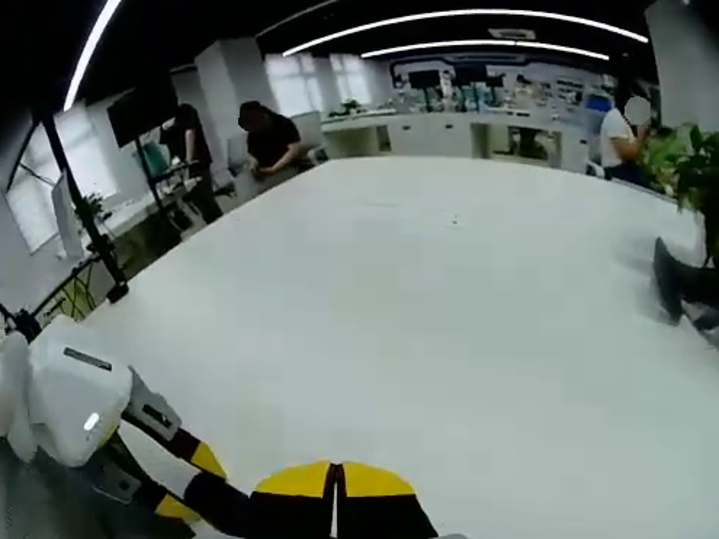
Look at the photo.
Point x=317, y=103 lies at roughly 4.19 m from the camera.
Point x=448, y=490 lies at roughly 0.18 m from the camera.
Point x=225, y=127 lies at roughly 3.37 m from the camera.
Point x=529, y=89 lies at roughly 3.15 m from the camera.
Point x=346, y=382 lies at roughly 0.28 m from the camera.
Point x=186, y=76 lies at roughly 3.08 m from the camera.
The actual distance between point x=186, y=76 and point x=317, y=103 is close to 1.99 m.
